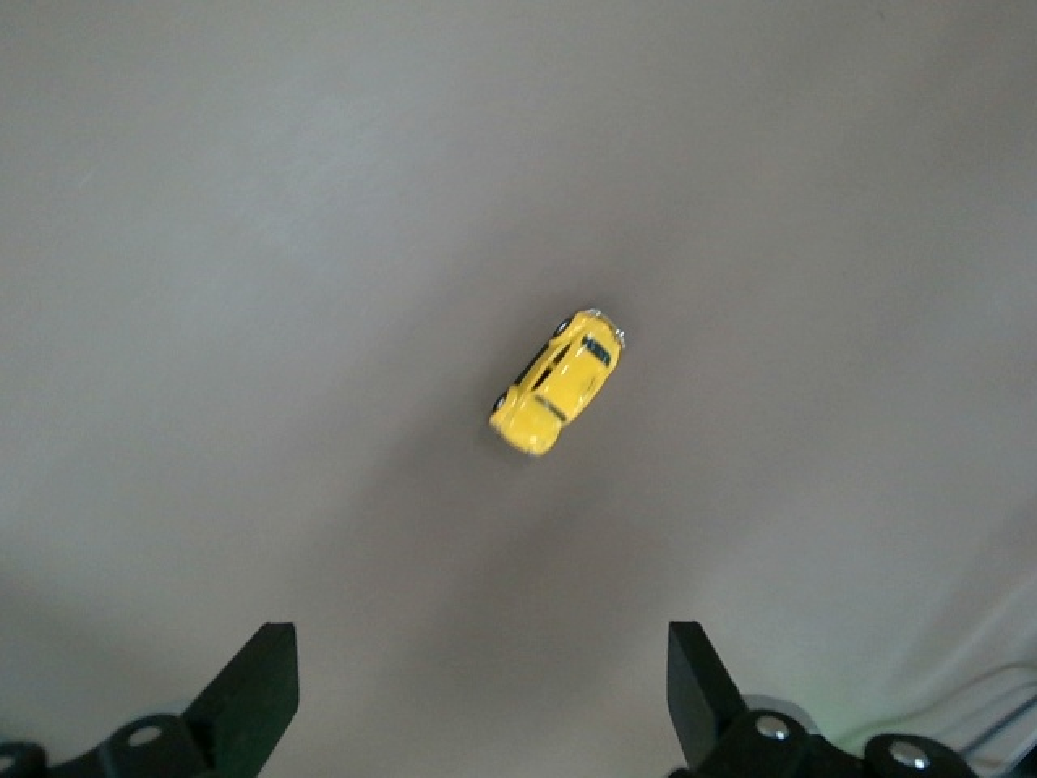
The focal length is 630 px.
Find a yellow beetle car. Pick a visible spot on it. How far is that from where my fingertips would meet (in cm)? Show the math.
Where the fingertips would meet: pixel (484, 633), depth ≈ 16.4 cm
Yellow beetle car: pixel (574, 363), depth ≈ 41.1 cm
Forward = object depth - fingertip depth = 41.1 - 16.4 = 24.7 cm
Right of the fingertips ≈ 4.4 cm
Down from the fingertips ≈ -8.3 cm
Total distance = sqrt(forward^2 + right^2 + down^2) = sqrt(24.7^2 + 4.4^2 + (-8.3)^2) = 26.4 cm
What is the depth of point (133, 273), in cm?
38.1
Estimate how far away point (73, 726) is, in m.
0.44
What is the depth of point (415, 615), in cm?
46.9
